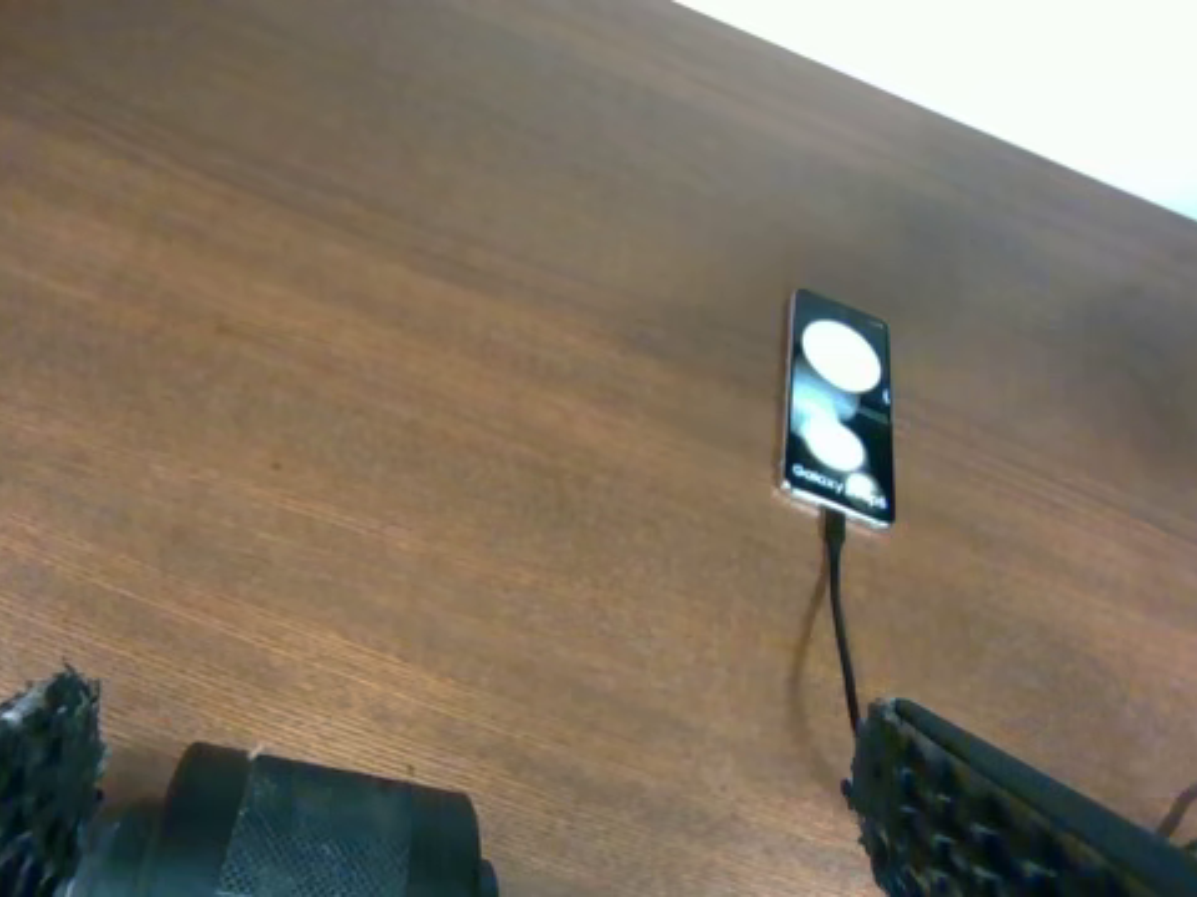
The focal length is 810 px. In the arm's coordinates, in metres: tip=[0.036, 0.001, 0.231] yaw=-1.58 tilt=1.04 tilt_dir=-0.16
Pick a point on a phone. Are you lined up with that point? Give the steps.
Phone: at (836, 462)
Spot straight below the gripper: (313, 883)
Offset right in the image ≈ 0.271 m
Offset up in the image ≈ 0.225 m
Image right, in the arm's axes = (cos(yaw), sin(yaw)) = (cos(-1.58), sin(-1.58)) = (-0.009, -1.000)
Image up, in the arm's axes = (-sin(yaw), cos(yaw)) = (1.000, -0.009)
Move = offset right * image right + offset up * image up = 0.271 * (-0.009, -1.000) + 0.225 * (1.000, -0.009) = (0.223, -0.273) m
Goal = tip + move = (0.036, 0.001) + (0.223, -0.273) = (0.259, -0.272) m
Distance to move = sqrt(0.223^2 + (-0.273)^2) = 0.353 m
Lined up (within 0.02 m)? 0.353 >= 0.02, so no
